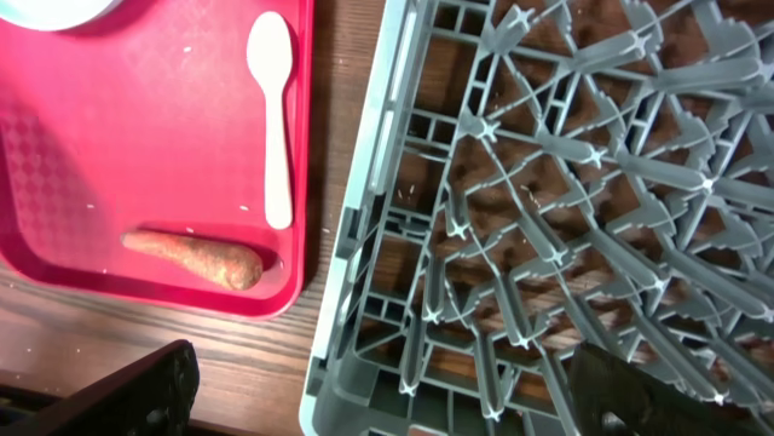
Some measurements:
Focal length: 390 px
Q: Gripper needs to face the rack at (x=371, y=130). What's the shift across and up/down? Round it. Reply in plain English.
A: Translate 1 cm left and 3 cm up.
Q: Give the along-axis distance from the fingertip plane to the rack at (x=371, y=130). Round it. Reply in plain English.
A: 12 cm ahead.
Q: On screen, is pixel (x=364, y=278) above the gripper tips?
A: Yes.
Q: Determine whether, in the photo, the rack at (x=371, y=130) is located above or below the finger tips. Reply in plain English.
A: In the photo, the rack at (x=371, y=130) is above the finger tips.
